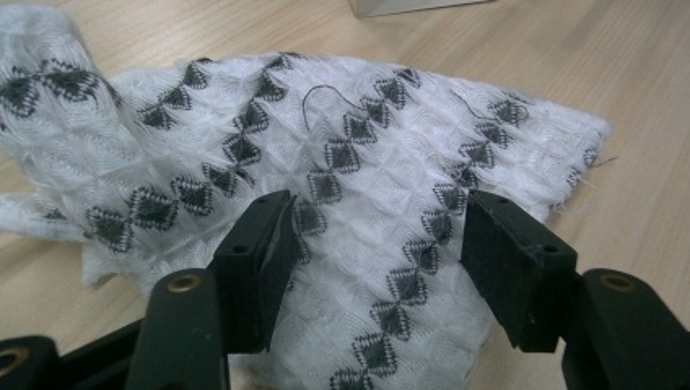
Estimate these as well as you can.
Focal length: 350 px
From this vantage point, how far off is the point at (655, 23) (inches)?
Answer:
7.3 in
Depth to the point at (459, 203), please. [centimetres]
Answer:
10.0 cm
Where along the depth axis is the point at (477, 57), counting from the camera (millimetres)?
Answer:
166 mm
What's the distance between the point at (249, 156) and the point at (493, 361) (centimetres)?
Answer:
9.0 cm
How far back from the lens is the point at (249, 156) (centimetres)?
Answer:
9.7 cm
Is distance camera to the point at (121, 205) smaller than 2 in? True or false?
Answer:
false
